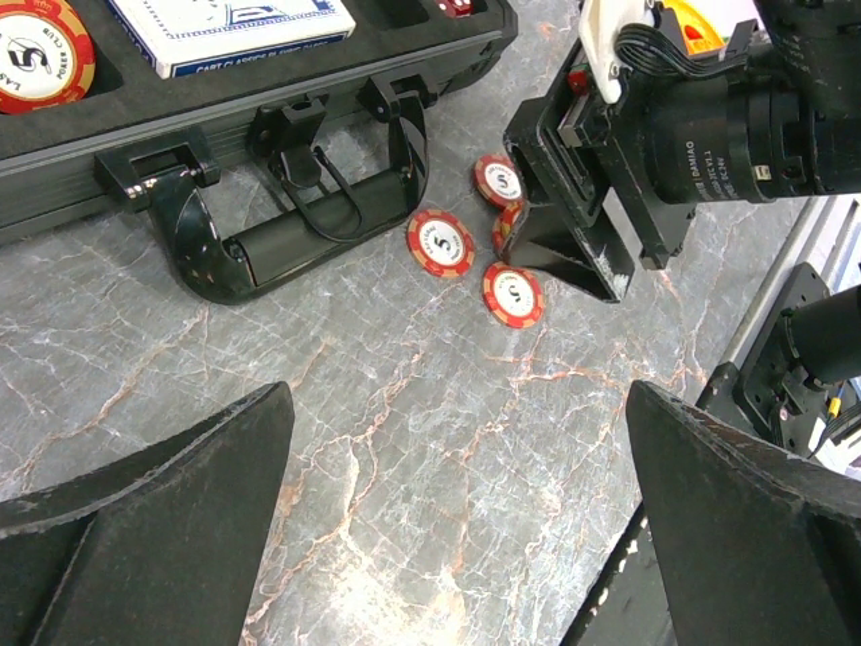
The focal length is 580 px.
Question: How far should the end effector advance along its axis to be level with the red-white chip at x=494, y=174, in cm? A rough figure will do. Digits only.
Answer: 21

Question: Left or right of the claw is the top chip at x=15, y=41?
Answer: left

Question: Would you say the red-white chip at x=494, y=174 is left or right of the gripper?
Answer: right

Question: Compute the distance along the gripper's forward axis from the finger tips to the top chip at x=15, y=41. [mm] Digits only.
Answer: 104

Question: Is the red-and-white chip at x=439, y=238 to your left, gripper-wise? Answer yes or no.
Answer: Yes.

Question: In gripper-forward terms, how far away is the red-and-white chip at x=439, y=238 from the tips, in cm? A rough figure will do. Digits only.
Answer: 15

